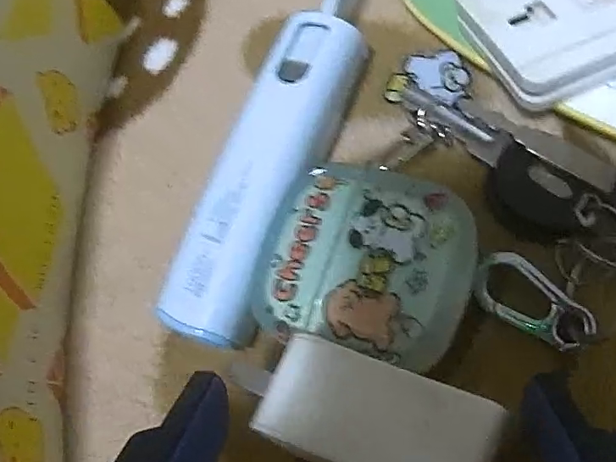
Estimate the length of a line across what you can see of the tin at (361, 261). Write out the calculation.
Physical size: about 5.2 cm
Edge pixels: (274, 241), (471, 287)
Size in pixels = sqrt((471 - 274)^2 + (287 - 241)^2) = 202 px
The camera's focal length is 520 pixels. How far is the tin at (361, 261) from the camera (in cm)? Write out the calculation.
Depth = focal length * physical size / size in pixels = 520 * 5.2 / 202 = 13.4 cm
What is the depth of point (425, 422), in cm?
9.8
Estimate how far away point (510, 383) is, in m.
0.134
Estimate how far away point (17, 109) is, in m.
0.143
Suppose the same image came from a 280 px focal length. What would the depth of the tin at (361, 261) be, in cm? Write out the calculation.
Depth = focal length * physical size / size in pixels = 280 * 5.2 / 202 = 7.2 cm
